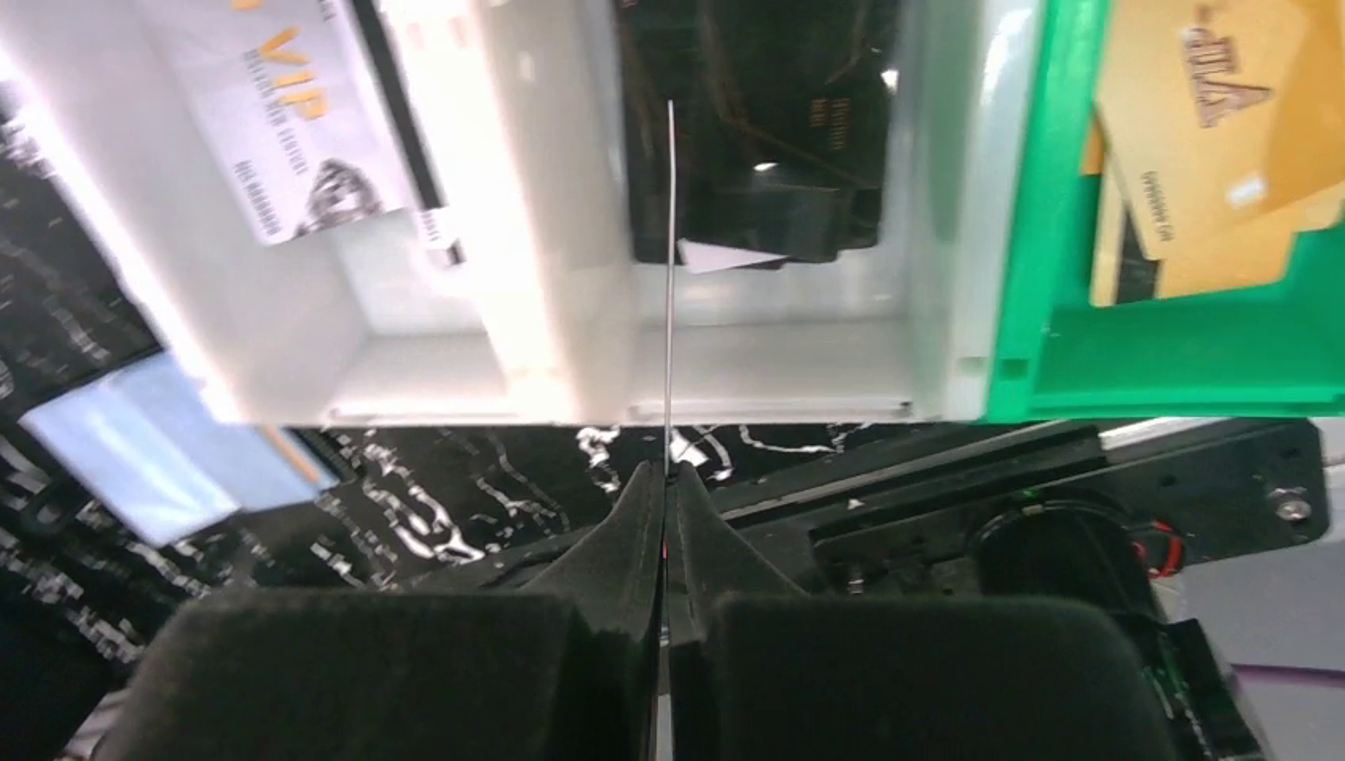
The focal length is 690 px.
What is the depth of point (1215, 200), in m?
0.201
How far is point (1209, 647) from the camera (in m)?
0.201
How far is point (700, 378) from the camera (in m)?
0.244
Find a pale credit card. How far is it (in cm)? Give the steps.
Position in the image: (264, 56)
Opposite edges: (201, 128), (367, 69)
Span in pixels = √((367 - 201)² + (128 - 69)²) = 176 px
Physical span ≈ 5.4 cm
Depth = focal length × physical span / span in pixels = 690 × 5.4 / 176 = 21.2 cm
